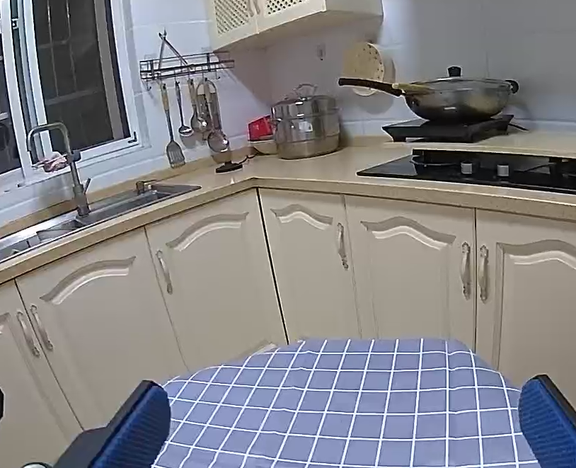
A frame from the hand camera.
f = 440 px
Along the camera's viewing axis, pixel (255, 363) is fifty-eight centimetres out.
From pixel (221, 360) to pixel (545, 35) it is one hundred fifty-five centimetres.
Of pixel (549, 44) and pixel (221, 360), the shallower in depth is pixel (549, 44).
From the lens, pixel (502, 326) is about ninety-four centimetres away.
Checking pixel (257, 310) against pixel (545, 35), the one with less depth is pixel (545, 35).
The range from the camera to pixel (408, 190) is one hundred four centimetres.
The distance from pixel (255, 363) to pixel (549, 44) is one hundred twenty-seven centimetres.
